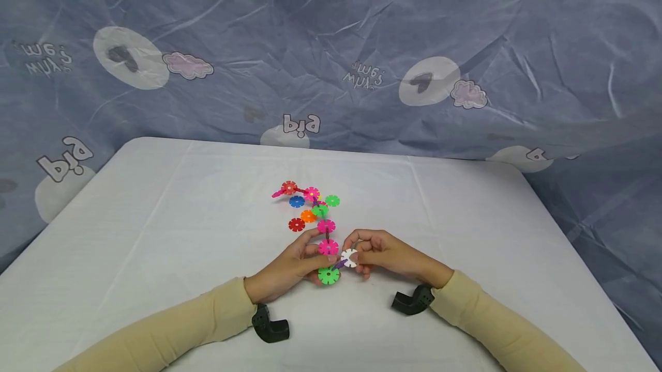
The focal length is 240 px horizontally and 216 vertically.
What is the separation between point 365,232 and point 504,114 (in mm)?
368

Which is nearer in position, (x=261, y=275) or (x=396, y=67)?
(x=261, y=275)

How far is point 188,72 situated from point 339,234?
48.9cm

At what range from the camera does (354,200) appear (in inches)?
21.05

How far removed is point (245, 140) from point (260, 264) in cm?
40.1

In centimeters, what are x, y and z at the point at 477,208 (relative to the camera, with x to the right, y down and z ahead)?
(33.0, 5.3, 52.6)

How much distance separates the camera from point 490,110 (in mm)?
486

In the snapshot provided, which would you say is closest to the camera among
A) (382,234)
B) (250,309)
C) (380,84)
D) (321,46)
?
(250,309)

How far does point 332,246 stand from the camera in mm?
401

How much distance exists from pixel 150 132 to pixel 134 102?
0.086m

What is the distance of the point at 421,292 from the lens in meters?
0.358

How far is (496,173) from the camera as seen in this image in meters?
0.612

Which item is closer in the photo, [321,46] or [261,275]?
[261,275]

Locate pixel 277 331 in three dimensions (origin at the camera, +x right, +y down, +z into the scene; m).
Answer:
(-0.063, 0.218, 0.329)

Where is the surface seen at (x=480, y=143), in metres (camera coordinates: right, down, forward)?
(0.379, -0.115, 0.592)

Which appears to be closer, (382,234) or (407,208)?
(382,234)

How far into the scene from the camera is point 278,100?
22.69 inches

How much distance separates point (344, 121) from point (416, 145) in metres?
0.226

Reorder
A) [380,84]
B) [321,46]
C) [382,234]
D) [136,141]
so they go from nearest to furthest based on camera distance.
[382,234] < [321,46] < [380,84] < [136,141]

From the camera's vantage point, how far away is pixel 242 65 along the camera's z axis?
508mm

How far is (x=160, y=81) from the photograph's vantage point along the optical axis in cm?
53.2

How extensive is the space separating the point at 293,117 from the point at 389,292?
481 mm

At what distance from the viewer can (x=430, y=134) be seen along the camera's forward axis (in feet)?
2.022
